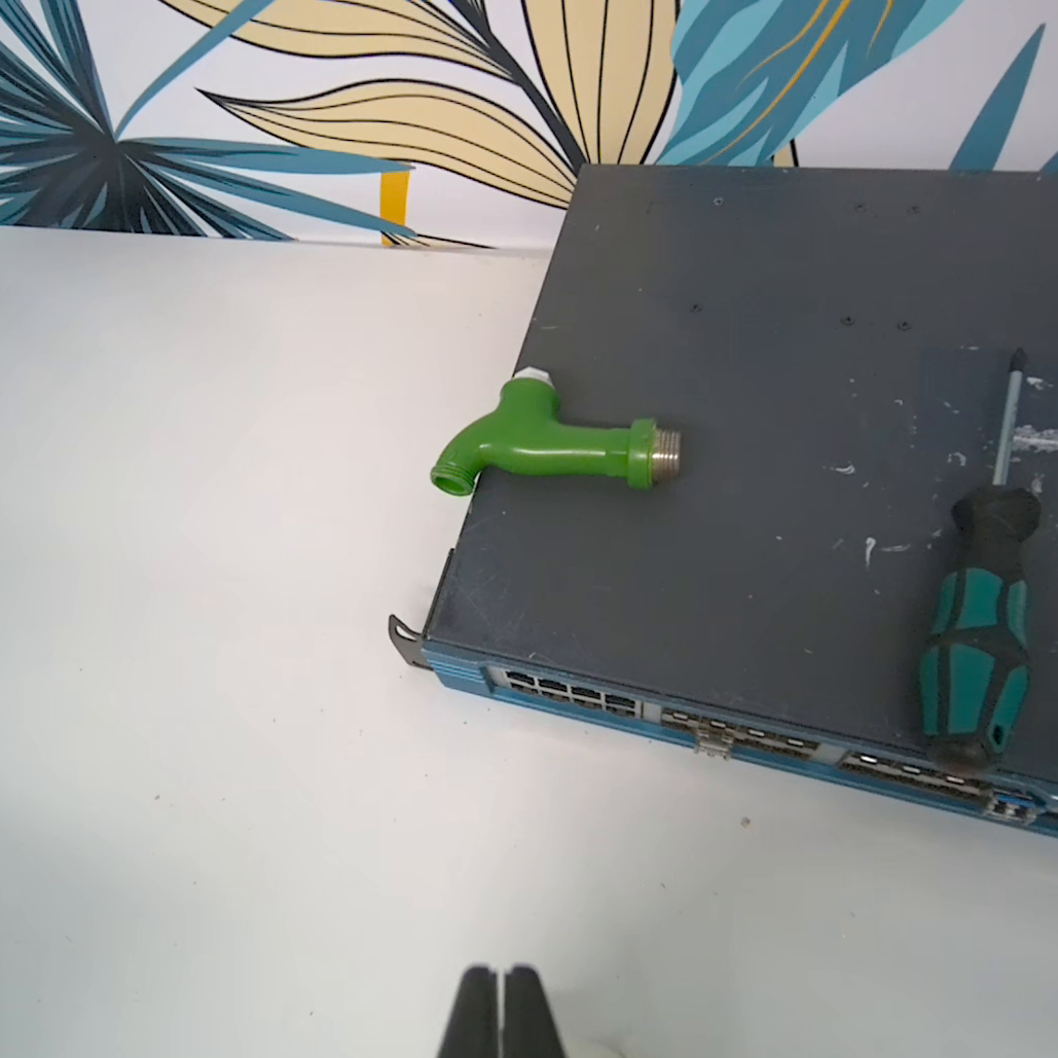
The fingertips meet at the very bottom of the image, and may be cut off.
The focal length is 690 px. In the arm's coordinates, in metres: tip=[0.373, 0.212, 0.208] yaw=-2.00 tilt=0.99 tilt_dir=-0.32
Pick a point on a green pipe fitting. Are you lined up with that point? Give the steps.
Green pipe fitting: at (522, 439)
Spot straight below the gripper: (581, 1018)
Gap right in the image ≈ -0.010 m
Gap up in the image ≈ 0.202 m
Image right, in the arm's axes = (cos(yaw), sin(yaw)) = (cos(-2.00), sin(-2.00)) = (-0.416, -0.909)
Image up, in the arm's axes = (-sin(yaw), cos(yaw)) = (0.909, -0.416)
Move = gap right × image right + gap up × image up = -0.010 × (-0.416, -0.909) + 0.202 × (0.909, -0.416) = (0.188, -0.075) m
New position = tip + move = (0.373, 0.212) + (0.188, -0.075) = (0.561, 0.137) m
Distance to move = √(0.188² + (-0.075)²) = 0.202 m
Lined up (within 0.02 m)? 0.202 ≥ 0.02, so no
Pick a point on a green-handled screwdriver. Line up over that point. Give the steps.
Green-handled screwdriver: at (975, 653)
Spot straight below the gripper: (581, 1018)
Gap right in the image ≈ 0.134 m
Gap up in the image ≈ 0.094 m
Image right, in the arm's axes = (cos(yaw), sin(yaw)) = (cos(-2.00), sin(-2.00)) = (-0.416, -0.909)
Image up, in the arm's axes = (-sin(yaw), cos(yaw)) = (0.909, -0.416)
Move = gap right × image right + gap up × image up = 0.134 × (-0.416, -0.909) + 0.094 × (0.909, -0.416) = (0.030, -0.161) m
New position = tip + move = (0.373, 0.212) + (0.030, -0.161) = (0.403, 0.051) m
Distance to move = √(0.030² + (-0.161)²) = 0.164 m
Lined up already (within 0.02 m)? 0.164 ≥ 0.02, so no
